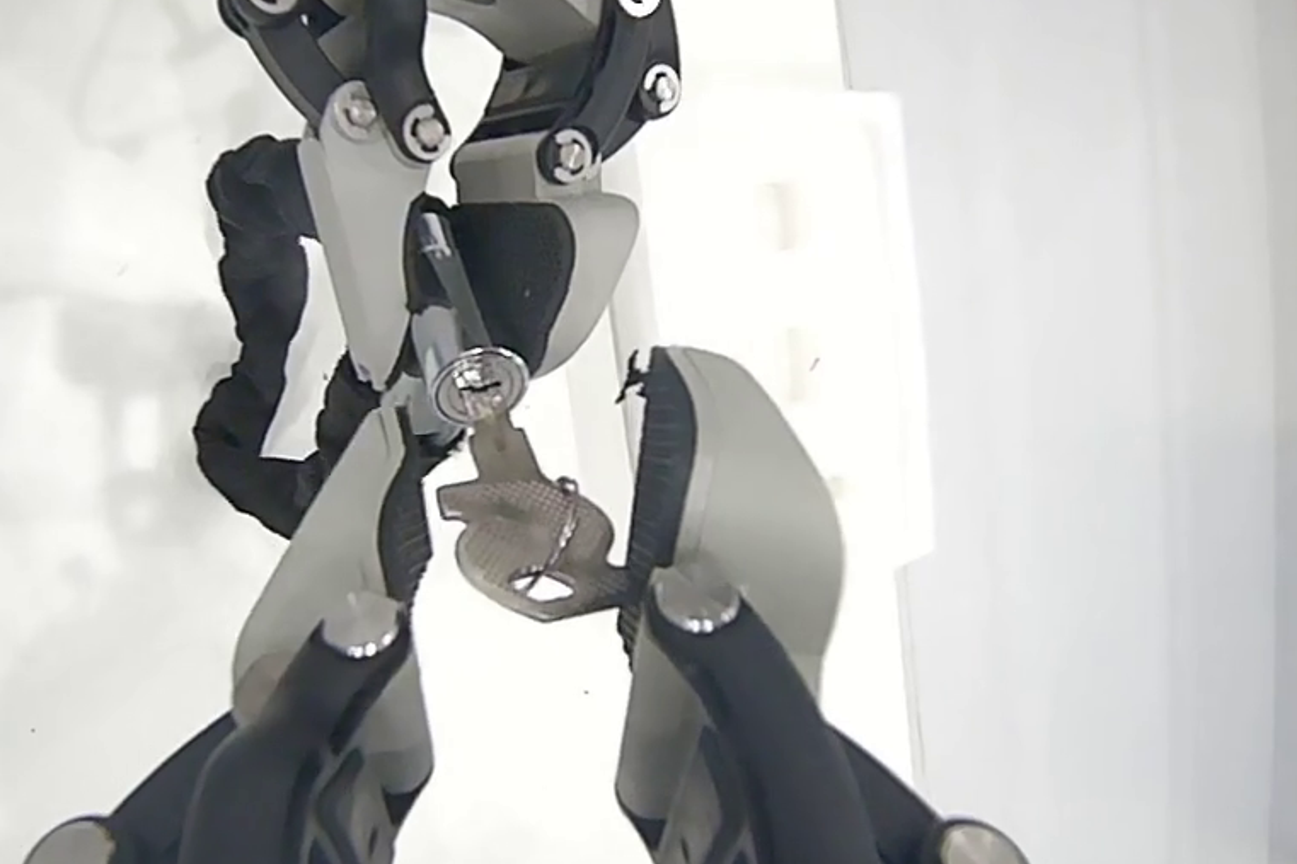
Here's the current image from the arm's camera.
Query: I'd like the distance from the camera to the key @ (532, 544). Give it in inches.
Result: 4.9 in
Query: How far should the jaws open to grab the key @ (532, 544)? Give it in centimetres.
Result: 2.9 cm
